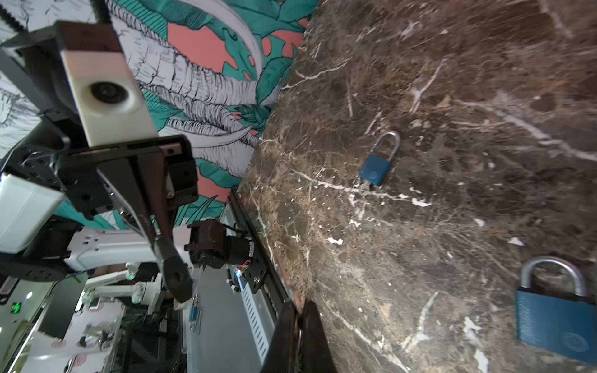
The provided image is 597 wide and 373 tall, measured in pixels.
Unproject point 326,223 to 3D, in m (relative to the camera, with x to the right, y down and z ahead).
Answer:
(0.052, 0.049, 0.359)

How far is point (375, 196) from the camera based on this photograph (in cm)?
29.8

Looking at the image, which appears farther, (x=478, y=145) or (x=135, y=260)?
(x=135, y=260)

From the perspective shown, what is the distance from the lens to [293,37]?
67.5 centimetres

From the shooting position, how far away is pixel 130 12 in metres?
0.493

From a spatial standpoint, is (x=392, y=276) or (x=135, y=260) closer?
(x=392, y=276)

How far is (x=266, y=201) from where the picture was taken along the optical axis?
54.5 centimetres

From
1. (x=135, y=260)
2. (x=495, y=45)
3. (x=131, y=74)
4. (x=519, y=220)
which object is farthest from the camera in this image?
(x=135, y=260)

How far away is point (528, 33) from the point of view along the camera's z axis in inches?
8.28

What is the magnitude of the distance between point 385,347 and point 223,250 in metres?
0.344

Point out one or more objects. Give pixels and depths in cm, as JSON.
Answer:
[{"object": "held padlock", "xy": [194, 313], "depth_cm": 72.0}]

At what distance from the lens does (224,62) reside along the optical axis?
61.6 cm

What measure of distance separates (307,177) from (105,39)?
0.338 m

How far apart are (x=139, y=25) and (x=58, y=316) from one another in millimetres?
897

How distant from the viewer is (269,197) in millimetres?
537

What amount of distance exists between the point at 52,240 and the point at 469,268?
61.1cm

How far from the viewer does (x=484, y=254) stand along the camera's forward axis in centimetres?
19.3

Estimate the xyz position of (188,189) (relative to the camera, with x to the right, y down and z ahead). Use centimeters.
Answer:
(-11.9, -0.4, 23.1)
